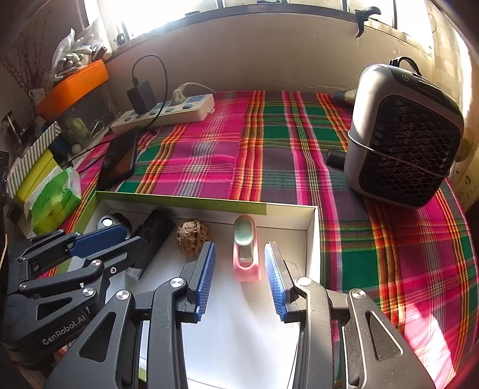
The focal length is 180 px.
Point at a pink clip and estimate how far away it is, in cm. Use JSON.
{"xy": [247, 269], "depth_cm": 11.9}
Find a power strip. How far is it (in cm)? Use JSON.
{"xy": [197, 107], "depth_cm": 28.6}
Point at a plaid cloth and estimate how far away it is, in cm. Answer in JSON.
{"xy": [263, 146], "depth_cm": 22.7}
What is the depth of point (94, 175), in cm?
26.5
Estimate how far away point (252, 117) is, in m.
0.28
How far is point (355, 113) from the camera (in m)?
0.12
